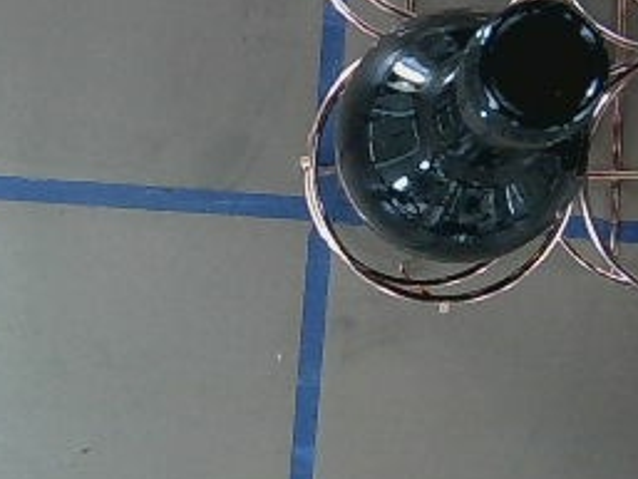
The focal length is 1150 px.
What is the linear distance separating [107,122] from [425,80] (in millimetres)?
216

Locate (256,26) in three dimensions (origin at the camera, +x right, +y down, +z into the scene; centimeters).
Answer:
(-2.6, -8.8, 47.6)

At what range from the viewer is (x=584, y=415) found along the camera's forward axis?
48.7 cm

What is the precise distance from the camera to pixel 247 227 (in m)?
0.481

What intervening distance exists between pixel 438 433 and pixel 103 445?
0.143m

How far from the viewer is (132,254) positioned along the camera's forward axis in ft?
1.577

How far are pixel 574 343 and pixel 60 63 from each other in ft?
0.803

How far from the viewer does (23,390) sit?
48.3 centimetres

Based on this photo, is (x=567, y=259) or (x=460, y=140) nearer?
(x=460, y=140)

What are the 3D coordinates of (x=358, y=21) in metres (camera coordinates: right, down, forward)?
(0.016, -0.087, 0.458)

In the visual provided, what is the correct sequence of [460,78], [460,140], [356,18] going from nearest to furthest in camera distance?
[460,78] → [460,140] → [356,18]

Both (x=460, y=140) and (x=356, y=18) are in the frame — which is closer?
(x=460, y=140)

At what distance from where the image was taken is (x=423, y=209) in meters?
0.310

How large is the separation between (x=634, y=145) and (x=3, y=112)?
262mm

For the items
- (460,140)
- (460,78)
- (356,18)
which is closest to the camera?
(460,78)

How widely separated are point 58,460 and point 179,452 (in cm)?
5.2

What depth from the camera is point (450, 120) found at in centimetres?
28.2

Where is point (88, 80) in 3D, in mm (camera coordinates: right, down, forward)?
(-96, -66, 476)

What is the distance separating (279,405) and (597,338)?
0.450ft

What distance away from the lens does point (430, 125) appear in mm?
292

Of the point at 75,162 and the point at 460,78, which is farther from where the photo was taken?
the point at 75,162

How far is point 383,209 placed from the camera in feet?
1.043

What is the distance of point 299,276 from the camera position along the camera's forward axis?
0.482 m
